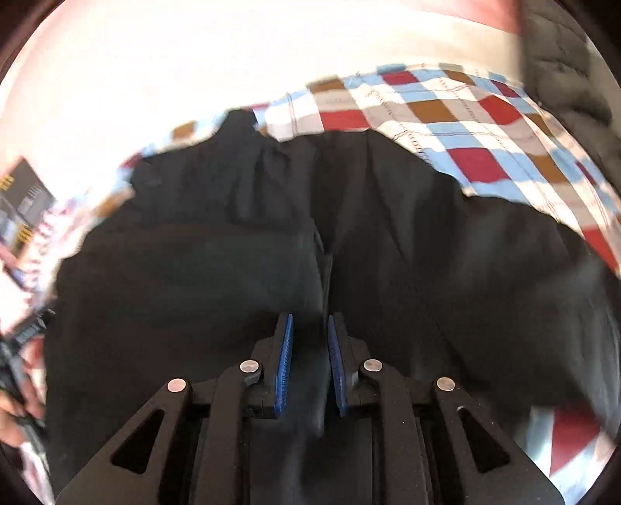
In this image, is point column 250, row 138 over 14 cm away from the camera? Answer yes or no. yes
